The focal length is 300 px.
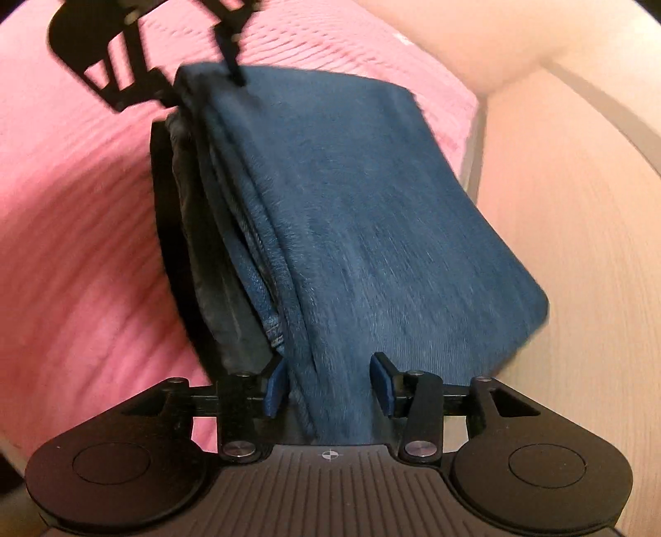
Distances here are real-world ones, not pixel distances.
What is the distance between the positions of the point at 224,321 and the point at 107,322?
114mm

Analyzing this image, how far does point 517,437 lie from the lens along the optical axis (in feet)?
0.180

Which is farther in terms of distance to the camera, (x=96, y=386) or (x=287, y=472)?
(x=96, y=386)

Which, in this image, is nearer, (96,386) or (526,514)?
(526,514)

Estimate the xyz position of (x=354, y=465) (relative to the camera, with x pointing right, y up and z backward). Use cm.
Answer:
(0.6, -3.6, -5.5)

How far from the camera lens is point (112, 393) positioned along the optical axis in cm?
19.6

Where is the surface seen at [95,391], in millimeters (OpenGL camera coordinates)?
(-185, -84, -189)

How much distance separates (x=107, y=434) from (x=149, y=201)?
0.875ft

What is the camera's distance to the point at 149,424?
0.198 feet

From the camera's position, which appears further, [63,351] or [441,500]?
[63,351]

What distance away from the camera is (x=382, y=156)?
0.833ft

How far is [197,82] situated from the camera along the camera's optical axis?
7.26 inches

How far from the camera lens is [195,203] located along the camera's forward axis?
0.214 metres

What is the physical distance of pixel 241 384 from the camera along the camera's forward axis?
0.088 metres

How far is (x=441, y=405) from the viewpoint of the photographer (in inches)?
2.98

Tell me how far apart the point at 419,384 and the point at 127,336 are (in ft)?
0.761

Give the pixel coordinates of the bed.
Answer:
[74, 186]
